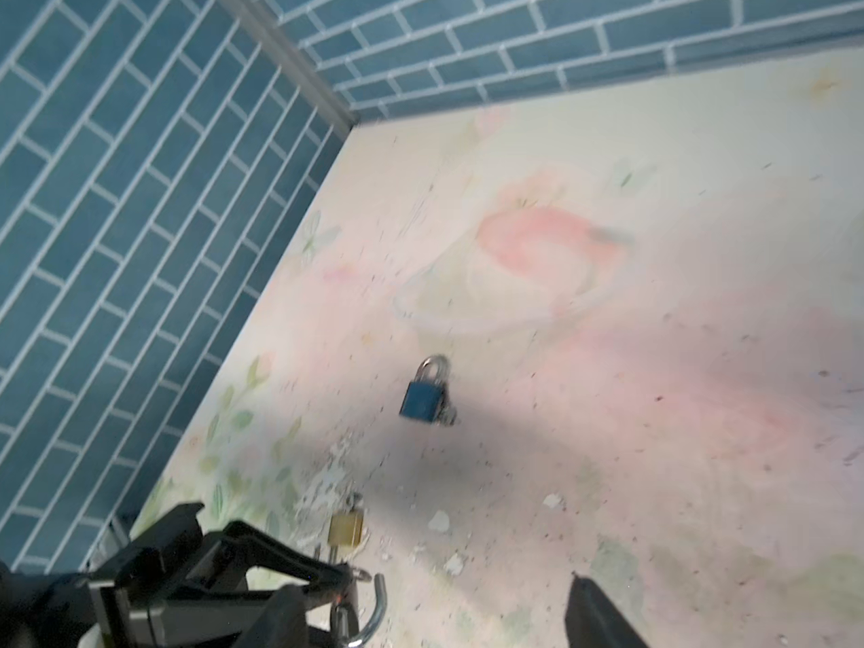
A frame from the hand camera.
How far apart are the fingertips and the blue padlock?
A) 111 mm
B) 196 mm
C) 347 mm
C)
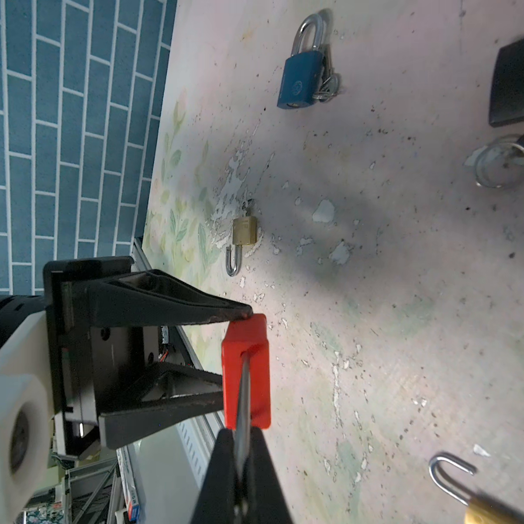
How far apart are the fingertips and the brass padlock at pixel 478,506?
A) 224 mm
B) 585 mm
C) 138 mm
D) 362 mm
C)
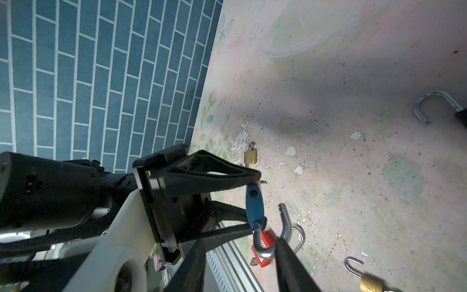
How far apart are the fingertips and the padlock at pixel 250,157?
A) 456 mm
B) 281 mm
B)
